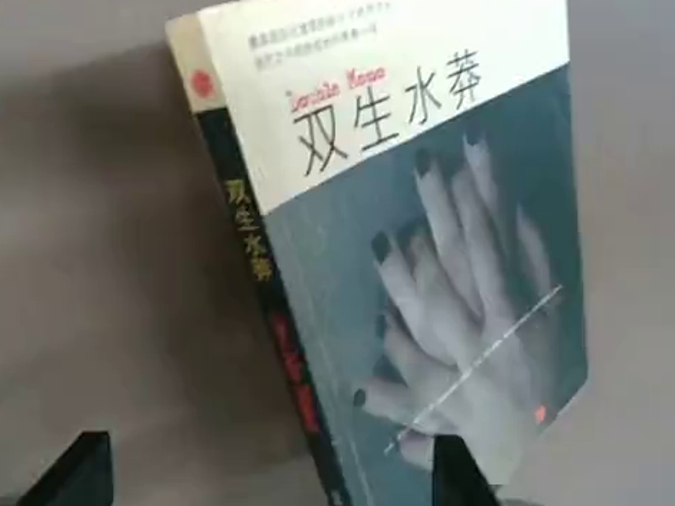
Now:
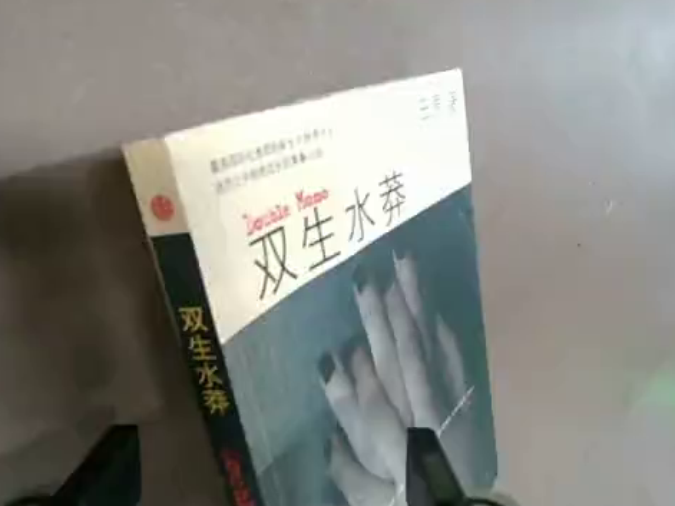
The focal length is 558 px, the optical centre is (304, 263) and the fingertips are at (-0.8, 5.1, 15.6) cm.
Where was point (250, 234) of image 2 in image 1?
[294, 111]
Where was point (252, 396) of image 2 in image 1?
[297, 266]
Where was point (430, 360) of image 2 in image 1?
[506, 251]
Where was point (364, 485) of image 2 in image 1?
[422, 365]
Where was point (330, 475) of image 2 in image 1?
[383, 350]
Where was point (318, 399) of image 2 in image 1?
[370, 277]
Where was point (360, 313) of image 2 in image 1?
[420, 197]
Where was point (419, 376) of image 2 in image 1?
[490, 265]
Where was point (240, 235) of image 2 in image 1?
[283, 112]
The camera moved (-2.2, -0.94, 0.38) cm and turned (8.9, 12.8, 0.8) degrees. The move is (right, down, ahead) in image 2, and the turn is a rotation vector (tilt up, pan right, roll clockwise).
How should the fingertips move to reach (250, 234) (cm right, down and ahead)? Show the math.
Same point in image 1: (294, 111)
Lens distortion: small
With the camera's turn undone = (294, 111) rotated by (-8.9, -12.8, -0.8) degrees = (167, 199)
Parallax in x = 167 - 250 = -83 px
Pixels from centre = 167 - 304 = -137 px
Depth = (focal length × move right - pixels from centre × move ahead) / parallax = (558 × (-2.2) - (-137) × 0.38) / (-83) = (-1227.6 - (-52.06)) / (-83) = -1175.54 / (-83) = 14.2 cm
Right of the camera = (x - centre x) × depth / focal length = (250 - 304) × 14.2 / 558 = -1.4 cm
Down from the camera = (y - centre y) × depth / focal length = (234 - 263) × 14.2 / 558 = -0.7 cm
From the fingertips = (right, down, depth) - fingertips = (-1.4, -0.7, 14.2) - (-0.8, 5.1, 15.6) = (-0.6, -5.8, -1.4) cm
Between the fingers? no
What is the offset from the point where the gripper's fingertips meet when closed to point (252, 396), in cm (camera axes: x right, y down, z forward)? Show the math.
Same point in image 1: (297, 266)
Lens distortion: small
With the camera's turn undone = (297, 266) rotated by (-8.9, -12.8, -0.8) degrees = (169, 356)
Parallax in x = 169 - 252 = -83 px
Pixels from centre = 169 - 304 = -135 px
Depth = (focal length × move right - pixels from centre × move ahead) / parallax = (558 × (-2.2) - (-135) × 0.38) / (-83) = (-1227.6 - (-51.3)) / (-83) = -1176.3 / (-83) = 14.2 cm
Right of the camera = (x - centre x) × depth / focal length = (252 - 304) × 14.2 / 558 = -1.3 cm
Down from the camera = (y - centre y) × depth / focal length = (396 - 263) × 14.2 / 558 = 3.4 cm
From the fingertips = (right, down, depth) - fingertips = (-1.3, 3.4, 14.2) - (-0.8, 5.1, 15.6) = (-0.5, -1.7, -1.4) cm
Between the fingers? no
